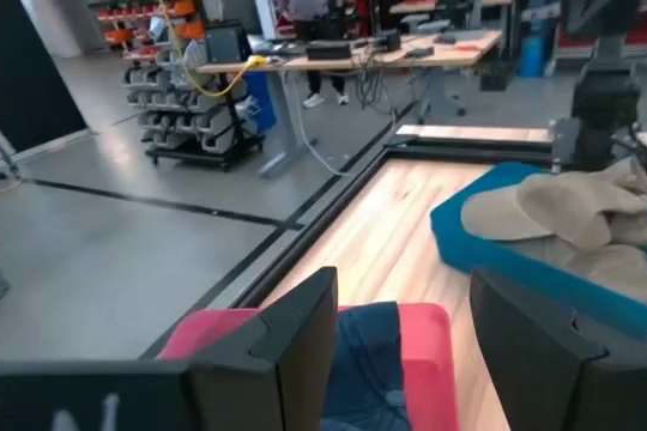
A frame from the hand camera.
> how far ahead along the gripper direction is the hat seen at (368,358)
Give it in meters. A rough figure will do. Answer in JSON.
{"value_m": 0.16}
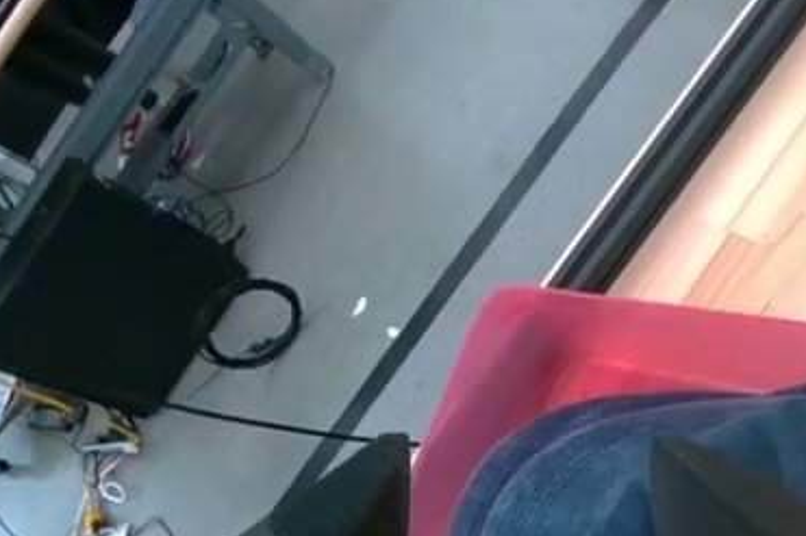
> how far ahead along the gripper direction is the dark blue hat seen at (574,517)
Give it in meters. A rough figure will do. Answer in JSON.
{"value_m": 0.10}
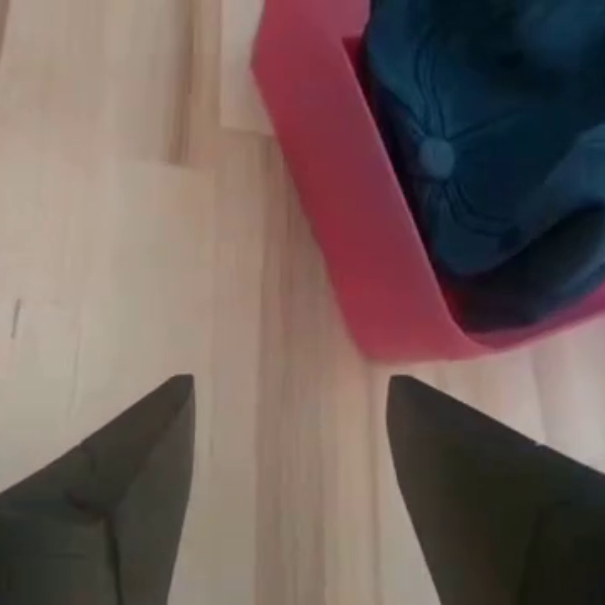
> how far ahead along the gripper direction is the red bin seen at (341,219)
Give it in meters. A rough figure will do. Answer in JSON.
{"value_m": 0.12}
